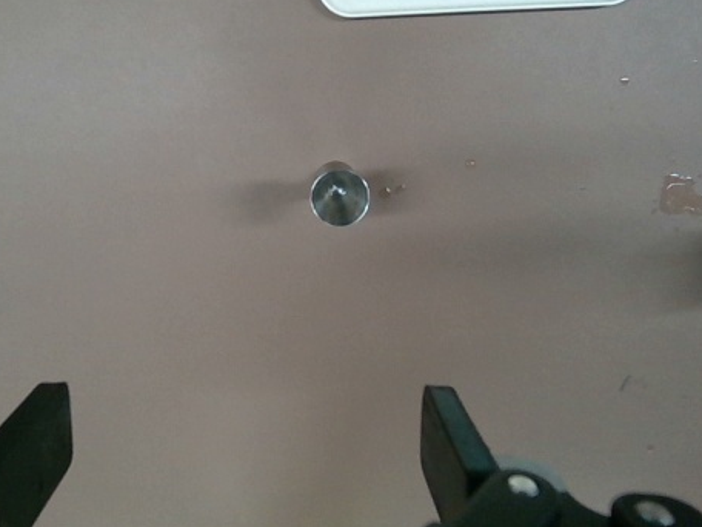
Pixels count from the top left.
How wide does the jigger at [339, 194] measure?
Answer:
The jigger at [339, 194]: about 6.0 centimeters.
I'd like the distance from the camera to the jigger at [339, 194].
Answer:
That's 57.7 centimeters.
